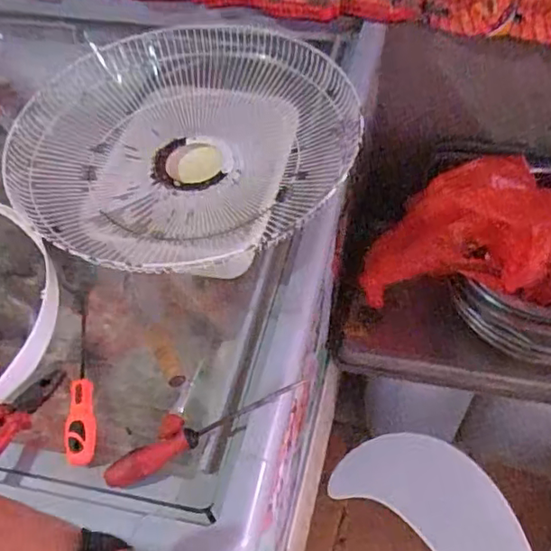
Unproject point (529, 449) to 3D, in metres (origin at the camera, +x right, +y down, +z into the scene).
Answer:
(0.540, 0.371, 1.177)

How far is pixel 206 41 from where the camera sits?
3.726ft

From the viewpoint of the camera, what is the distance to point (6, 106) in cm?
130.4

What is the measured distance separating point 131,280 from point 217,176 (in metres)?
0.265

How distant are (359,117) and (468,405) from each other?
26.08 inches

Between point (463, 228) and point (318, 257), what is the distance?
33.4 cm

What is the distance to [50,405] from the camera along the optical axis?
0.880m

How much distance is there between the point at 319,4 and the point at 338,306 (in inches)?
21.24

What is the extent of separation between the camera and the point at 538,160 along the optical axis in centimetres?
122.3

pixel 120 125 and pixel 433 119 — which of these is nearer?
pixel 120 125

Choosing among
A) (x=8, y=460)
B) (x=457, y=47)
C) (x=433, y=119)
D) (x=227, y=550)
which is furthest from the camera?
(x=433, y=119)

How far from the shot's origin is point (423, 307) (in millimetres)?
1062

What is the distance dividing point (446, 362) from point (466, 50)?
0.565 m

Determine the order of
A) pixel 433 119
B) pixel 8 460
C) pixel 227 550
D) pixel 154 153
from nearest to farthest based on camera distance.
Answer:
1. pixel 227 550
2. pixel 8 460
3. pixel 154 153
4. pixel 433 119

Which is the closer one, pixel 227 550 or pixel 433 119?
pixel 227 550

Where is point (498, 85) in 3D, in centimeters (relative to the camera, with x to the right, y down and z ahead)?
(42.2, -35.1, 111.1)

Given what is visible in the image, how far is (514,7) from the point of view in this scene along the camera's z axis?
977mm

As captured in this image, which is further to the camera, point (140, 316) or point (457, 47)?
point (457, 47)

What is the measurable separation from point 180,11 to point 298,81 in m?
0.446

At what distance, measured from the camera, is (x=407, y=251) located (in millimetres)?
1046

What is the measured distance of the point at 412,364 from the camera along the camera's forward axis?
43.80 inches

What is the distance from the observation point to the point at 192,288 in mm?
933

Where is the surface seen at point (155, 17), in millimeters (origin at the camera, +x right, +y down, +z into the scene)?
(-206, -448, 1094)
